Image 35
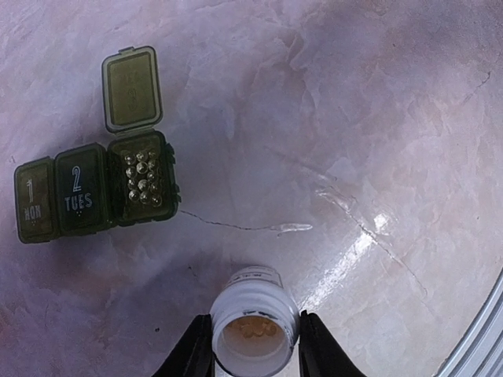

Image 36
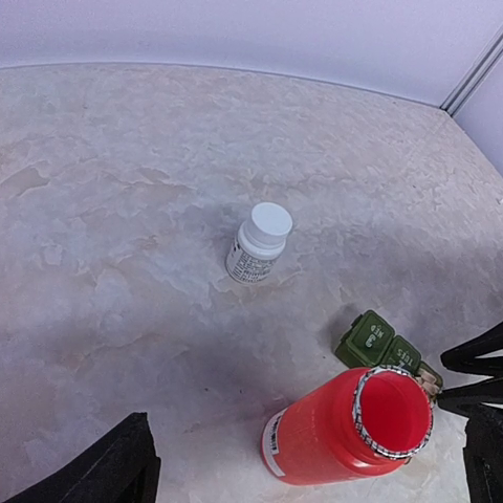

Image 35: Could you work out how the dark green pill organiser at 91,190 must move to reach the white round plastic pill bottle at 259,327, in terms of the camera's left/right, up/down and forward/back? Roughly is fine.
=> Right by 73mm, down by 45mm and back by 24mm
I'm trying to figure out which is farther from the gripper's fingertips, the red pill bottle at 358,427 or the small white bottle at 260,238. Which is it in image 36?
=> The small white bottle
